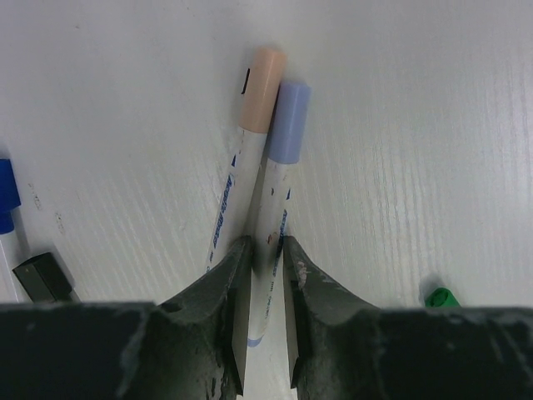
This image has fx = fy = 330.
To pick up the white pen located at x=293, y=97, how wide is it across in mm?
roughly 13 mm
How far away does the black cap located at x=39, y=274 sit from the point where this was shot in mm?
roughly 150 mm
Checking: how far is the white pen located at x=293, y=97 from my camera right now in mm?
roughly 123 mm
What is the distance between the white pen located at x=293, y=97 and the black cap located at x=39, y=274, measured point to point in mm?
roughly 140 mm
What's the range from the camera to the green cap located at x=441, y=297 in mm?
roughly 146 mm
